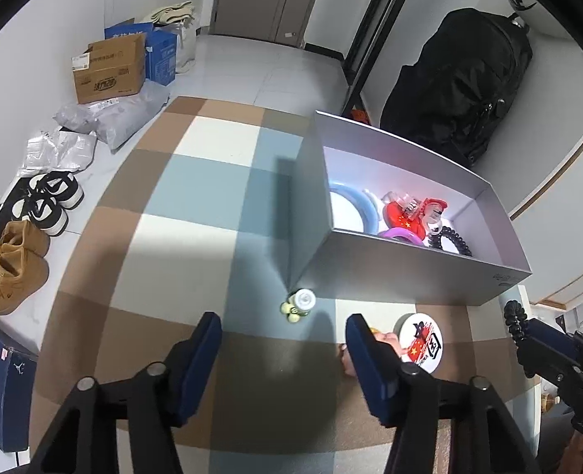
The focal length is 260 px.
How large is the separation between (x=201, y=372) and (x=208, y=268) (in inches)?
2.71

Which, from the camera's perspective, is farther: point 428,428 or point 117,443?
point 117,443

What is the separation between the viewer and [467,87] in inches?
12.27

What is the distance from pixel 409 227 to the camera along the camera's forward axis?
0.19m

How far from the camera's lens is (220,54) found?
1.39 m

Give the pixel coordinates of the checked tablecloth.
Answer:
(183, 243)

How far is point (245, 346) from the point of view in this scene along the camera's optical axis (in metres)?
0.12

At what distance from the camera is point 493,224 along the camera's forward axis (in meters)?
0.18

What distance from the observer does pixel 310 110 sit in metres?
1.14

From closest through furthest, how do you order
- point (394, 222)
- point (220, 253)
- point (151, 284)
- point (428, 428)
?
point (428, 428)
point (151, 284)
point (220, 253)
point (394, 222)

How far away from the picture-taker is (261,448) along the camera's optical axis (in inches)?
3.54

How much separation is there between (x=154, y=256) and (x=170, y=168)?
0.07 meters

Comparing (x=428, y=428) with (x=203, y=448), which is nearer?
(x=428, y=428)

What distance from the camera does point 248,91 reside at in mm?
1110

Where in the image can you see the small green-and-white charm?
[298,303]

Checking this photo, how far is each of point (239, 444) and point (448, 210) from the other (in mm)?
254

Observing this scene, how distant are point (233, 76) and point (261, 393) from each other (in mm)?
1476

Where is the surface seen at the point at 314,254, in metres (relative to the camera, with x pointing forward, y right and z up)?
(0.108, 0.010, -0.007)

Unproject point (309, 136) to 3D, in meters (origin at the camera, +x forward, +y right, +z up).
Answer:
(0.151, 0.011, 0.063)
